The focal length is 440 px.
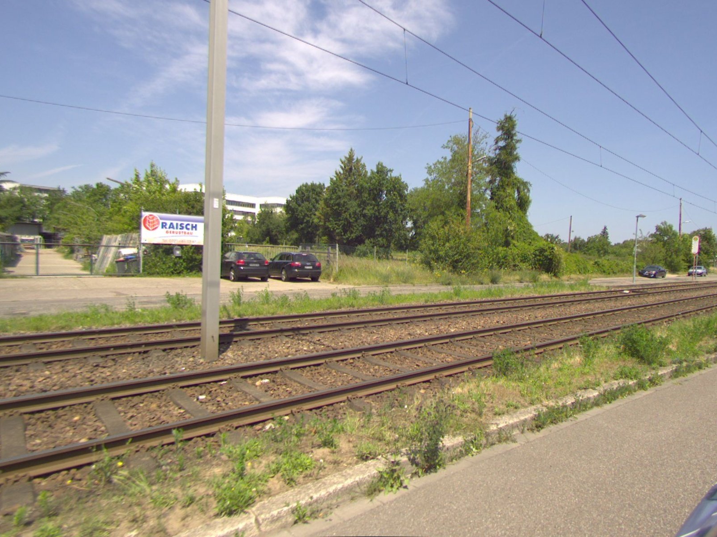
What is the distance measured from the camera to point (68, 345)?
7.26 meters

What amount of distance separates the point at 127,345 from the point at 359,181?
213ft

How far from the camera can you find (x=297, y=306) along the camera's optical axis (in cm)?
1179

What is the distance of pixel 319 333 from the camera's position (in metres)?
8.49

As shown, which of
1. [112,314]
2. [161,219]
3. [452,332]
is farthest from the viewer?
[161,219]

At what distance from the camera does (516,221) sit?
47250mm

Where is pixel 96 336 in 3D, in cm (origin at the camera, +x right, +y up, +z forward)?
(-444, -111, 772)

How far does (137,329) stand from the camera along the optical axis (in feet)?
26.8

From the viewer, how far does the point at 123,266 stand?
24678 mm

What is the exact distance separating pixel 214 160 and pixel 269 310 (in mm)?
5333

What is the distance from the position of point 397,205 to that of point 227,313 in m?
54.9

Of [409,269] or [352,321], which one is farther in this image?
[409,269]

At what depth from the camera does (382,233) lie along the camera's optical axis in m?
72.4

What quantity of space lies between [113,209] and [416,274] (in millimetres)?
40646

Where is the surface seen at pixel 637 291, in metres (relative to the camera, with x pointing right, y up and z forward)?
(14.81, -1.18, 23.16)

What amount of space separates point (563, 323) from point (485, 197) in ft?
114

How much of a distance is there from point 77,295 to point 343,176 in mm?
58313

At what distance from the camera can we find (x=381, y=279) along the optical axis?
23.1m

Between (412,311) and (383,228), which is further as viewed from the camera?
(383,228)

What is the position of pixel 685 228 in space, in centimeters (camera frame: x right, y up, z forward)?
(5091, 603, 6744)

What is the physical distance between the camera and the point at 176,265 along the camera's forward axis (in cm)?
2328

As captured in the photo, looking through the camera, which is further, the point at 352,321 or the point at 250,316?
the point at 250,316

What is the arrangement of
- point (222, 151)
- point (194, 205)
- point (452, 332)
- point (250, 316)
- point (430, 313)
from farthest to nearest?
point (194, 205) → point (430, 313) → point (250, 316) → point (452, 332) → point (222, 151)
